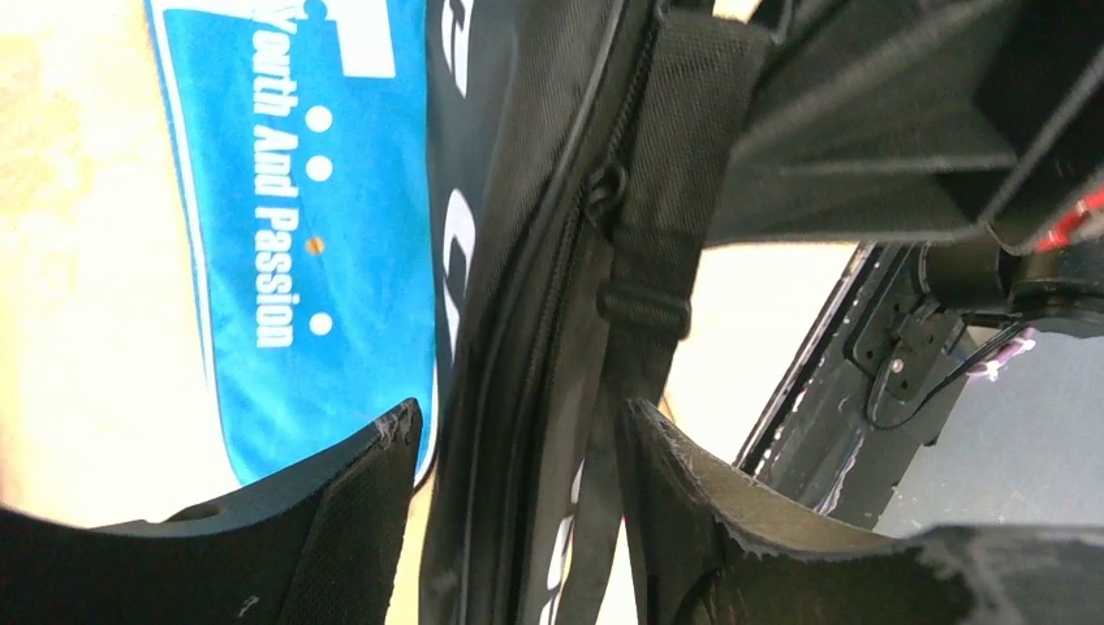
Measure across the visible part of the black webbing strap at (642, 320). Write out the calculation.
Real size ≈ 2.1 cm
Opposite edges: (599, 310), (688, 331)
Size in pixels = √((688 − 599)² + (331 − 310)²) = 91 px
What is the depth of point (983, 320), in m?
0.41
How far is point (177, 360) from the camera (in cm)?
27.1
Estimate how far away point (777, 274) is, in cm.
37.8
